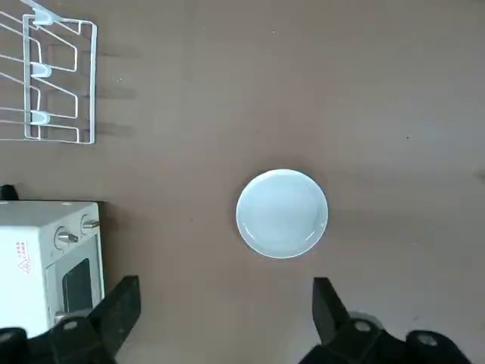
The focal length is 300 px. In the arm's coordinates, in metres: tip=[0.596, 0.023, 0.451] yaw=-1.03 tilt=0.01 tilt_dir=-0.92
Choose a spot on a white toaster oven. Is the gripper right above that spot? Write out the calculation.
White toaster oven: pixel (51, 265)
Where the gripper would land: (241, 183)
Gap right in the image ≈ -0.284 m
Gap up in the image ≈ -0.104 m
Image right, in the arm's axes = (cos(yaw), sin(yaw)) = (cos(-1.03), sin(-1.03)) = (0.515, -0.857)
Image up, in the arm's axes = (-sin(yaw), cos(yaw)) = (0.857, 0.515)
Move = gap right × image right + gap up × image up = -0.284 × (0.515, -0.857) + (-0.104) × (0.857, 0.515) = (-0.235, 0.190) m
Target = tip + move = (0.596, 0.023) + (-0.235, 0.190) = (0.361, 0.213) m
Length of the move = √((-0.235)² + 0.190²) = 0.302 m
Lined up (within 0.02 m)? 0.302 ≥ 0.02, so no
